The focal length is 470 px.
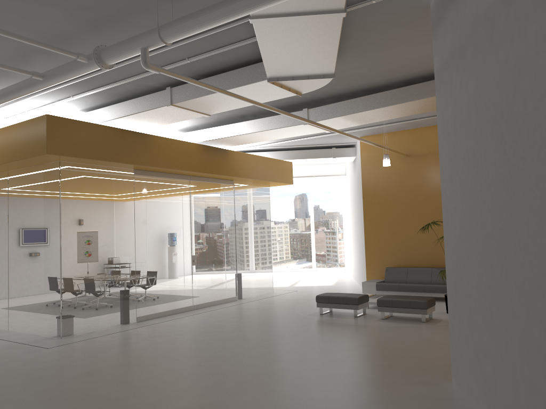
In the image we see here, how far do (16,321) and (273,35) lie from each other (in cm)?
780

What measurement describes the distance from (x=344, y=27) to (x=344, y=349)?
4635mm

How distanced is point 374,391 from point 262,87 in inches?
185

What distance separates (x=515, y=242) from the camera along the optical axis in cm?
362

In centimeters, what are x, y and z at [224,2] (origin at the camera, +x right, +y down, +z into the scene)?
(-49, -201, 470)

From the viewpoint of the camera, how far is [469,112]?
178 inches

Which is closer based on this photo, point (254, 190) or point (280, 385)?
point (280, 385)

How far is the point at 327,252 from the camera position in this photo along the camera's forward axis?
21.6 m

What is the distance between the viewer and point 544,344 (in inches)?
128

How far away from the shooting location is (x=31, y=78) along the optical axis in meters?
6.71

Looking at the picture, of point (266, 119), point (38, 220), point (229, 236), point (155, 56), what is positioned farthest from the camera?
point (229, 236)

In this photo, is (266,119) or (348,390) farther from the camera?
(266,119)

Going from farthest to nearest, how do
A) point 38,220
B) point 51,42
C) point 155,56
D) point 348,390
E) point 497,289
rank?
point 38,220 > point 155,56 > point 51,42 > point 348,390 > point 497,289

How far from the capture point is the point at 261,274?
1385cm

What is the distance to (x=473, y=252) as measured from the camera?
4564 mm

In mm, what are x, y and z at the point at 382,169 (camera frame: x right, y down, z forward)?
(3092, -986, 13345)

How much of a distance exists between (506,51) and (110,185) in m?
7.99

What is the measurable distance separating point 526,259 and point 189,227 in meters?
8.98

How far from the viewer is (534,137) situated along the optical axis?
10.7 feet

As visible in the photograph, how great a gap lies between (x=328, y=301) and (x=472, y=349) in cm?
545

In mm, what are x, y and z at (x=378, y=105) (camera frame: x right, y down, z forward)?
(1976, -1847, 8829)

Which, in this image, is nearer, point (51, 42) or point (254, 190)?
point (51, 42)

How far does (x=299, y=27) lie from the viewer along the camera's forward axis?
17.6ft
